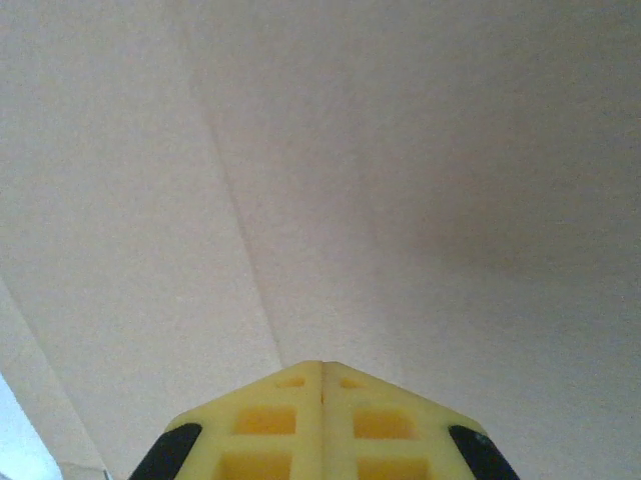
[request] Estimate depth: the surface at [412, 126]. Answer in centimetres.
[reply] 10 cm
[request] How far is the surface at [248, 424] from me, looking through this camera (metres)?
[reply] 0.07 m
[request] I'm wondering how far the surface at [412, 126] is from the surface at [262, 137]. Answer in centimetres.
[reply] 5 cm
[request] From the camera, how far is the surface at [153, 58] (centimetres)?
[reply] 13 cm
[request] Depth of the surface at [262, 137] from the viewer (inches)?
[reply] 5 in
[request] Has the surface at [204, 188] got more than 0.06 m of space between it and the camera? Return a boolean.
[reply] true
